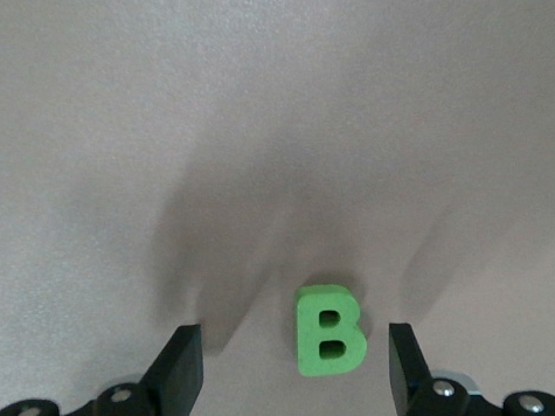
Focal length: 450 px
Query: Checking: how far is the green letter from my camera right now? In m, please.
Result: 0.163 m.
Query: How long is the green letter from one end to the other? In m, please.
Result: 0.031 m.
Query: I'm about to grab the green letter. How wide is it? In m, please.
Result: 0.022 m.
